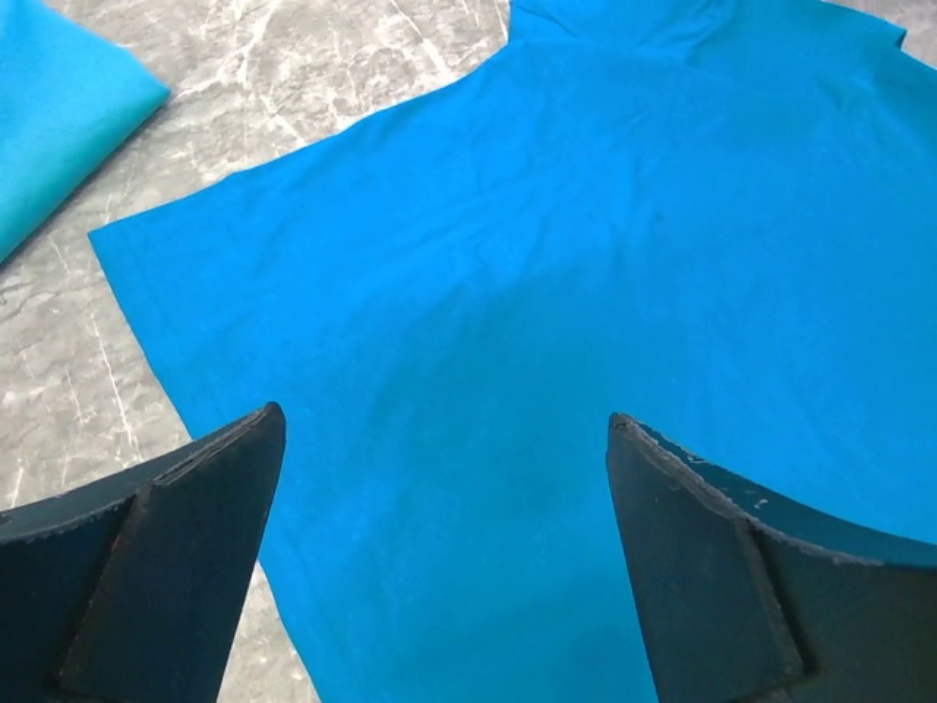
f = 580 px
Prompt: Is the cloth at x=76, y=94 neither left of the centre nor in the exact middle of the photo?
Response: no

Prompt: To shove the t-shirt at x=662, y=218 toward the middle of the image, which side of it do you press on, right or left?
Response: right

Prompt: With sorted(objs, key=lambda o: -o.x), would the cloth at x=76, y=94 appear before or after a detection at the image's centre column?
Response: after

